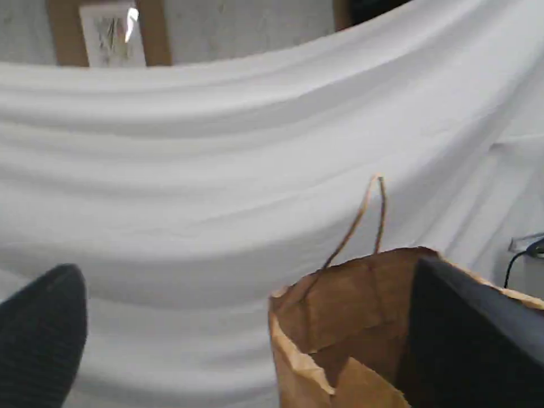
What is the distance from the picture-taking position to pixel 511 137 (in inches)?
60.19

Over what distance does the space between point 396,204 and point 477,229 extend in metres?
0.378

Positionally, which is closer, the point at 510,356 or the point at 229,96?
the point at 510,356

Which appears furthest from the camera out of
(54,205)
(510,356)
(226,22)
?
(226,22)

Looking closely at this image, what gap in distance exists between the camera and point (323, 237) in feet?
4.045

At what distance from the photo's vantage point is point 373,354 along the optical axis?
1.539 feet

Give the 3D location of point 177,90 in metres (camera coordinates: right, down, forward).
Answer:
(-0.207, -0.248, 1.091)

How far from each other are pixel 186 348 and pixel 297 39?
9.015ft

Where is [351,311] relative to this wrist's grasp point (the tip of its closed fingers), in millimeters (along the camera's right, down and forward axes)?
(75, 71, 335)

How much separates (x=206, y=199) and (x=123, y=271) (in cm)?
23.7

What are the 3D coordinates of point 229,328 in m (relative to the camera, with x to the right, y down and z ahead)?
(-0.101, 0.293, 1.217)

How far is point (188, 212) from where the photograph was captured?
1124 millimetres

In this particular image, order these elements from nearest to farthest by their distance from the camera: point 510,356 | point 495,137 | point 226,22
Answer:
point 510,356
point 495,137
point 226,22

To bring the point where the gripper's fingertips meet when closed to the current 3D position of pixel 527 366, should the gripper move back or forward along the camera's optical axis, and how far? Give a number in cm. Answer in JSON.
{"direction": "back", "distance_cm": 4.4}

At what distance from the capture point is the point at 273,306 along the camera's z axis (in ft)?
1.329

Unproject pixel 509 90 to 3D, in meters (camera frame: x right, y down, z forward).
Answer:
(0.633, -0.306, 1.406)

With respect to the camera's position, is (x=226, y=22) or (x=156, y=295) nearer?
(x=156, y=295)

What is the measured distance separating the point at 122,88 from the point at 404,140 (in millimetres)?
693

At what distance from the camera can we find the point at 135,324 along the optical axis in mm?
1143

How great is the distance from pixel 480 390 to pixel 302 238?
43.87 inches

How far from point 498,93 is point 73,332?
1462 mm

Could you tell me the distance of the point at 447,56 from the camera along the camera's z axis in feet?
4.308

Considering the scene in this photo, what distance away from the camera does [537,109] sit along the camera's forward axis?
153.3 cm

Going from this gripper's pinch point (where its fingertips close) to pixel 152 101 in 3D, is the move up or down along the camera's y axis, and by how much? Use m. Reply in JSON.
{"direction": "up", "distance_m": 0.243}

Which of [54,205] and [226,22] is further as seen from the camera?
[226,22]

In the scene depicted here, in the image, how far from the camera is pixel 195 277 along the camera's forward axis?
3.759 ft

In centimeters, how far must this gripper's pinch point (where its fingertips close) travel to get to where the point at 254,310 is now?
113.0
